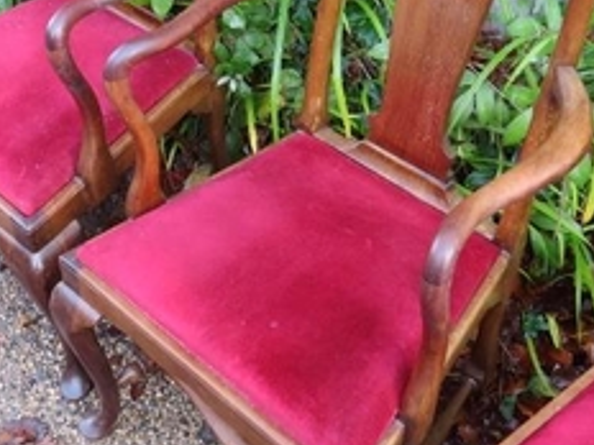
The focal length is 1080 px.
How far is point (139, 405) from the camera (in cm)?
179.8
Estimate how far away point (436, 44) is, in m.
1.463
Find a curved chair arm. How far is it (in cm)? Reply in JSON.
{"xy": [477, 213], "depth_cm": 114.0}
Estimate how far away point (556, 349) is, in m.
1.742
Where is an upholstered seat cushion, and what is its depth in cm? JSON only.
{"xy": [293, 287], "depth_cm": 135.3}
